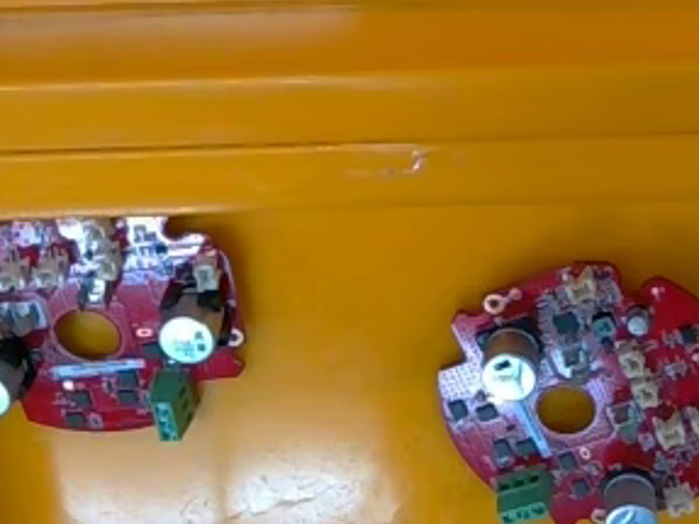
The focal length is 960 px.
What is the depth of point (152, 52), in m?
0.219
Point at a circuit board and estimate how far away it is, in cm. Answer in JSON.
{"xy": [558, 393], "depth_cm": 29.2}
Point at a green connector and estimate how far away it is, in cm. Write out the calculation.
Pixel: (517, 495)
Endpoints: (498, 498), (551, 498)
Size in pixels = 551 - 498 = 53 px
True size: about 1.6 cm
Depth = focal length * true size / size in pixels = 960 * 1.6 / 53 = 29.0 cm
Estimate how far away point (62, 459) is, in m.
0.304
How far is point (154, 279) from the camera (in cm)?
26.9
